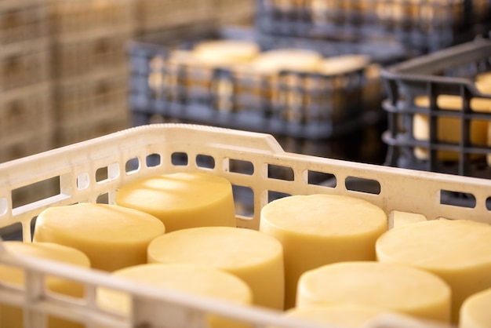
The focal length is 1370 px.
The black plastic crate at pixel (247, 87) lies at roughly 2.50 m from the camera.
distance from the surface at (461, 198) to the black plastic crate at pixel (247, 87) is roughly 0.62 m
The surface at (345, 50) sits 2.92 m from the camera.
Of the surface at (461, 198) and the surface at (314, 224), the one sitting further away is the surface at (461, 198).
The camera's distance to the surface at (181, 83) comes out to 2.55 m.
Straight-line distance, the surface at (181, 83) to the surface at (345, 50): 0.51 m.
